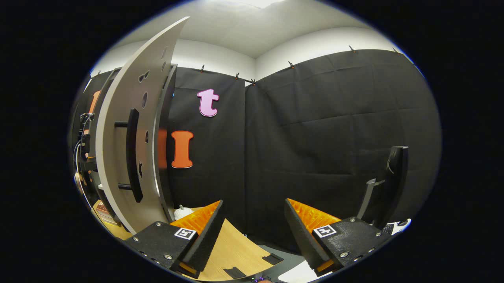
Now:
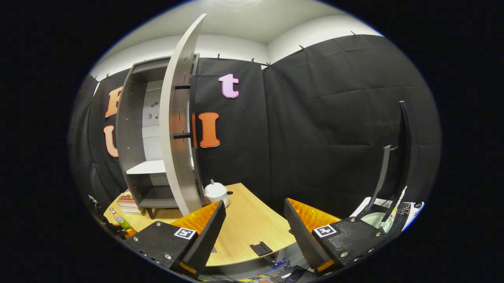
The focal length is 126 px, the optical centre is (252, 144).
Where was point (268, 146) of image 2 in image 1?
[244, 169]
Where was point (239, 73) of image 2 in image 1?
[221, 89]
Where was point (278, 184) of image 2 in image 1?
[253, 209]
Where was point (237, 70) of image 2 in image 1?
[219, 86]
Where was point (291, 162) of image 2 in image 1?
[266, 188]
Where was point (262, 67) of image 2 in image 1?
[246, 83]
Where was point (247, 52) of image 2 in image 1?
[233, 66]
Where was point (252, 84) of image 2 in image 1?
[233, 103]
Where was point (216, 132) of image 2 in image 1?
[189, 152]
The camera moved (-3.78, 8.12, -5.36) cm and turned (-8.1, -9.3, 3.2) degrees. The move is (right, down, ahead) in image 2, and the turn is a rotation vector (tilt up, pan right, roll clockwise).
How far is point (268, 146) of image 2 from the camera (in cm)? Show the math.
Same point in image 1: (244, 169)
Lens distortion: small
With the camera's turn undone = (244, 169) rotated by (8.1, 9.3, -3.2) degrees = (265, 151)
Parallax in y = 151 − 146 = 5 px, too small to triangulate
Depth ≈ 122.5 cm
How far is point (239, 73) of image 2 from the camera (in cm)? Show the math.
Same point in image 1: (221, 89)
Lens distortion: too large to triangulate
Depth ≈ 113.1 cm
